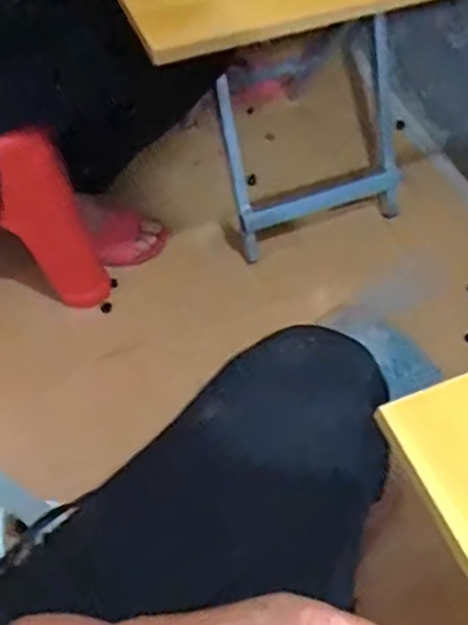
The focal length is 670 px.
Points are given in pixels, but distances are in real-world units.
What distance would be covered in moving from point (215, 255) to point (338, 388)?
2.327 feet

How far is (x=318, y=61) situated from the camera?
1.360m

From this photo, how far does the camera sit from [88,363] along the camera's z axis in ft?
3.624

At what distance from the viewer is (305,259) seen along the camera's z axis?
1.208 metres

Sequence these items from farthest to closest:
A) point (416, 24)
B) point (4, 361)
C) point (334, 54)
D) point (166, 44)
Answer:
point (334, 54) → point (416, 24) → point (4, 361) → point (166, 44)

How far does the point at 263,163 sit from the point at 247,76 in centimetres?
17.3

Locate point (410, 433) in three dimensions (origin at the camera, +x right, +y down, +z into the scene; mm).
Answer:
(107, 73, 400)

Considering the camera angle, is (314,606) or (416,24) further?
(416,24)

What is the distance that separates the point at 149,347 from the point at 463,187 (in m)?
0.658

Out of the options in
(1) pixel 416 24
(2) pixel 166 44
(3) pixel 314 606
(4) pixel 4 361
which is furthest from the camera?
(1) pixel 416 24

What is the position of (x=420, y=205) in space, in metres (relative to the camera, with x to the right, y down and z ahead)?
(0.343, -0.196, 1.247)

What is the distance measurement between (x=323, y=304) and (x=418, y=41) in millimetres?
533

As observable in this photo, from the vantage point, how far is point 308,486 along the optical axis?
1.480ft

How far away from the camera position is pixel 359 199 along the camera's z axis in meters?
1.189

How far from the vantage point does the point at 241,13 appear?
0.672m

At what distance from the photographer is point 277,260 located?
1185mm

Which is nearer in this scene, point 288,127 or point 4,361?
point 4,361

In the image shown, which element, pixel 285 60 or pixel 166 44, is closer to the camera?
pixel 166 44

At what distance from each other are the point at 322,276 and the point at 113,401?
1.426ft

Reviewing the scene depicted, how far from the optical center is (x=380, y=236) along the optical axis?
4.042 ft

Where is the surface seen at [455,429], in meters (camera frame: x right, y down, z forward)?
(0.133, 0.070, 0.397)

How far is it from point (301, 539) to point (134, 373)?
28.43 inches

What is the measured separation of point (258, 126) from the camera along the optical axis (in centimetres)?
138.2
